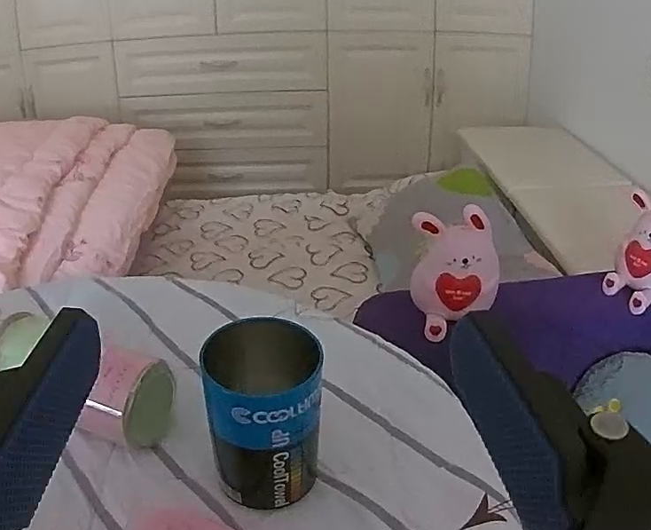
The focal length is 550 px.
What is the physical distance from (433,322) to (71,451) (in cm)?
46.0

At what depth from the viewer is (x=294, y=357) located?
30.6 centimetres

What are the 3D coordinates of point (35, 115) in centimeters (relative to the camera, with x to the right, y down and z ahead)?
(-113.2, -55.6, 187.1)

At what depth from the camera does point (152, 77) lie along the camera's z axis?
6.053ft

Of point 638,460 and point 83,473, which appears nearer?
point 638,460

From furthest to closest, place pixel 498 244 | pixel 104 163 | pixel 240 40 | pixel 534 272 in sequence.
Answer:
pixel 240 40 → pixel 104 163 → pixel 498 244 → pixel 534 272

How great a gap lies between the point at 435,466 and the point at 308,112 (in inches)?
69.06

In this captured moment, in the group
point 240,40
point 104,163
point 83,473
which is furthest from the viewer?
point 240,40

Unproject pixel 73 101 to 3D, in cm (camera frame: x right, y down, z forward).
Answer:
(-95.9, -60.1, 185.9)

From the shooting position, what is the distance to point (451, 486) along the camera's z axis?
0.331 metres

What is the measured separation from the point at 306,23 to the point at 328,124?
1.264 ft

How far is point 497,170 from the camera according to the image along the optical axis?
1.401m

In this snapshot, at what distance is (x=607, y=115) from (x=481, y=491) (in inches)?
55.74

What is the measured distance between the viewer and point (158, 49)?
1794 millimetres

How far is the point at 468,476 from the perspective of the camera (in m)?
0.338

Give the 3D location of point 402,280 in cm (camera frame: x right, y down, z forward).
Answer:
(16.2, 3.4, 115.4)

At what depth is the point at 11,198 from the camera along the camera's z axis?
1048 mm

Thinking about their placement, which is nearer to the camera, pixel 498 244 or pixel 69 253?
pixel 69 253

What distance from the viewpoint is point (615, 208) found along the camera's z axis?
118.3cm

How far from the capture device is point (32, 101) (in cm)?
184.4

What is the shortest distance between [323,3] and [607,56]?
981 millimetres

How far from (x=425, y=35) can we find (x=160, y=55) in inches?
38.22

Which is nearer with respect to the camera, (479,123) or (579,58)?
(579,58)
